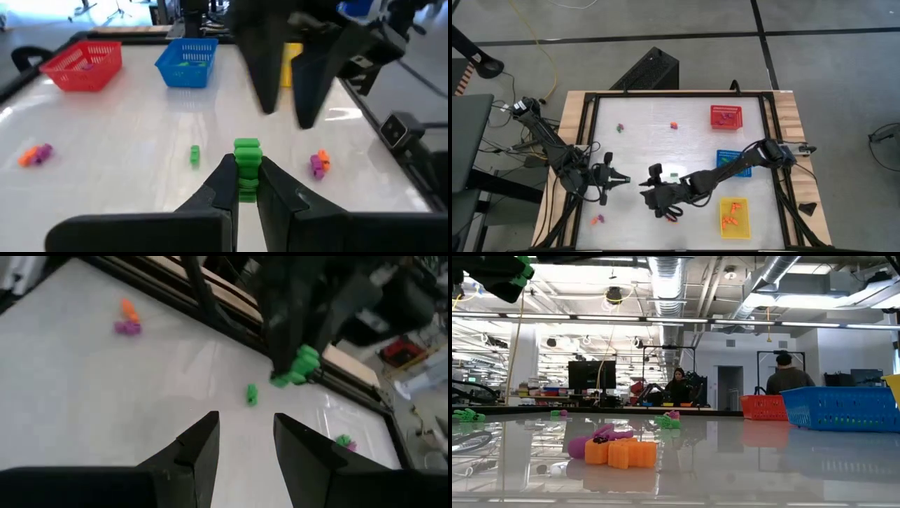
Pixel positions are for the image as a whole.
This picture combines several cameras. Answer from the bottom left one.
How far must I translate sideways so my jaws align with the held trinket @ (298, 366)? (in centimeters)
right 3 centimetres
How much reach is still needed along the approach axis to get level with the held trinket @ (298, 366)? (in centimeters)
4 centimetres
